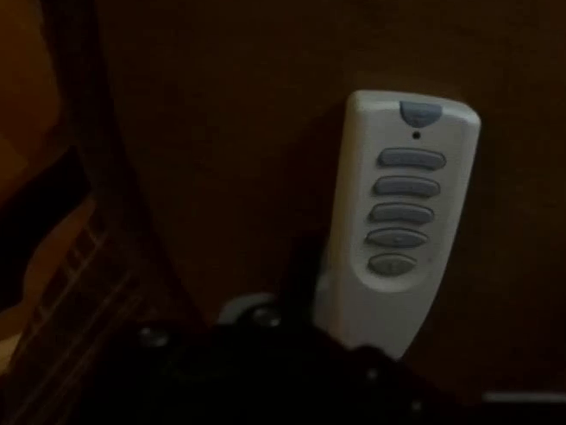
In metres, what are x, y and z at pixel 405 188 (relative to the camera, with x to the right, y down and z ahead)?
(0.046, -0.009, 0.236)

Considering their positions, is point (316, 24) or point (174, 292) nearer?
point (316, 24)

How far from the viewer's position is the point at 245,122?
0.24 metres

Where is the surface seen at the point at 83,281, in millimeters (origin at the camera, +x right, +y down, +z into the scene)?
(-189, 66, 649)

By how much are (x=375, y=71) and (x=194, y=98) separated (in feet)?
0.22

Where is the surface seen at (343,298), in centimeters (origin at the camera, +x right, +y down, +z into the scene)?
(2.5, 3.5, 25.8)

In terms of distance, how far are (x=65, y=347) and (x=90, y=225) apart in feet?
0.48

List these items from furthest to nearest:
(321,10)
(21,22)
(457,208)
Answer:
(21,22) → (457,208) → (321,10)

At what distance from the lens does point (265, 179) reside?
0.25 meters

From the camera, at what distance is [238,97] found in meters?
0.24

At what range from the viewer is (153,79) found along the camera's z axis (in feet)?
0.76

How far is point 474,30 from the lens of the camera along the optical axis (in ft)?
0.74

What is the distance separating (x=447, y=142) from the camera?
230mm

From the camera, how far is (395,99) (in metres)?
0.23

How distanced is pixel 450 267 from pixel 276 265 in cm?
7.9

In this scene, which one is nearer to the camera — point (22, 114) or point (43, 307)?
point (43, 307)

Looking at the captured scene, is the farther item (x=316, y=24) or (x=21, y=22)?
(x=21, y=22)

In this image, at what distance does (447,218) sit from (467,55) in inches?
2.50

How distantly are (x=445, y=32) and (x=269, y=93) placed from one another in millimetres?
69

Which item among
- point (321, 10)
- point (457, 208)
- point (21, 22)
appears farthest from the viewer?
point (21, 22)

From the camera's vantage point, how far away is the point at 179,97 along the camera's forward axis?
0.24 metres

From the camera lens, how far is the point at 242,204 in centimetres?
25.9

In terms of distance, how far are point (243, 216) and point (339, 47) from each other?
0.08 m
